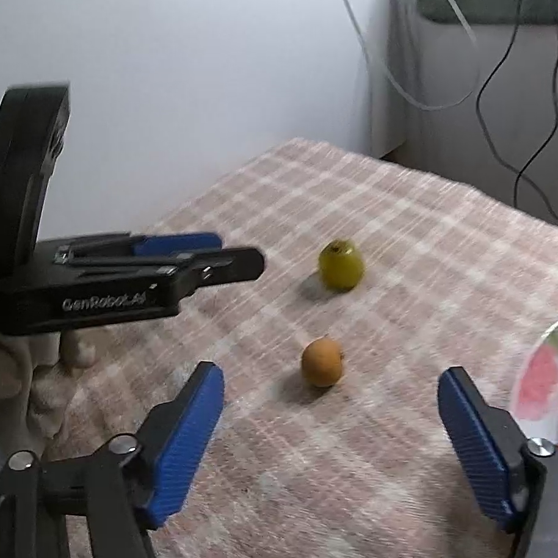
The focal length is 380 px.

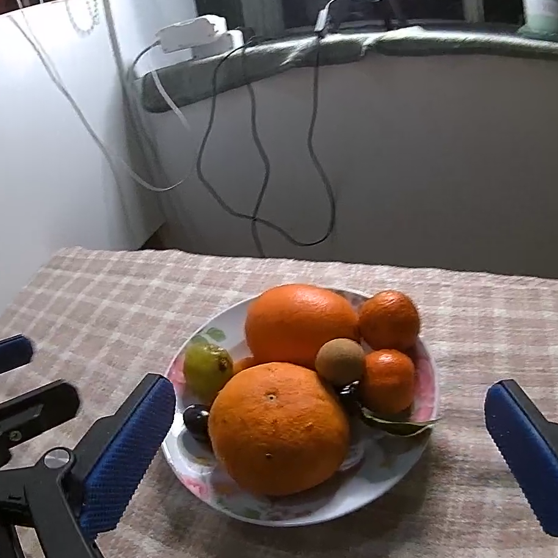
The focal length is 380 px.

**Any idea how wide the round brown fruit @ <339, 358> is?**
1.1 inches

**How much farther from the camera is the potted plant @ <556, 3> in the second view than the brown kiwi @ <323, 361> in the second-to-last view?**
6.9 inches

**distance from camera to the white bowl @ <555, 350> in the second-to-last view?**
6.7 inches

